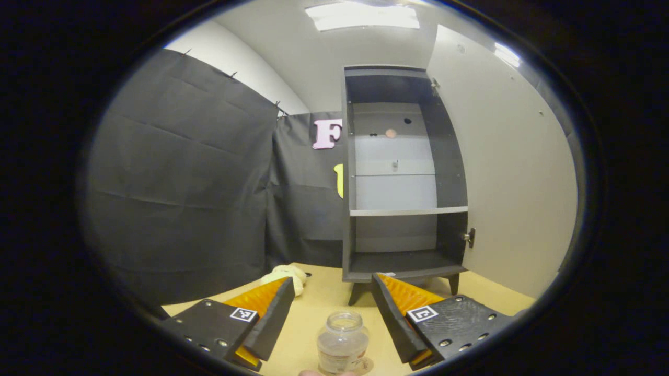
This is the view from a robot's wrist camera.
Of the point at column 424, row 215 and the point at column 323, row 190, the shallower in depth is the point at column 424, row 215.
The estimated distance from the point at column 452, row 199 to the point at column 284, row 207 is 1021 mm.
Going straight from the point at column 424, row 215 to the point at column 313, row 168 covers 831 mm.
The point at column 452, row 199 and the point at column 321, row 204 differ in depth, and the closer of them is the point at column 452, row 199.
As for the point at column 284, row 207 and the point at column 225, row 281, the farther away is the point at column 284, row 207.
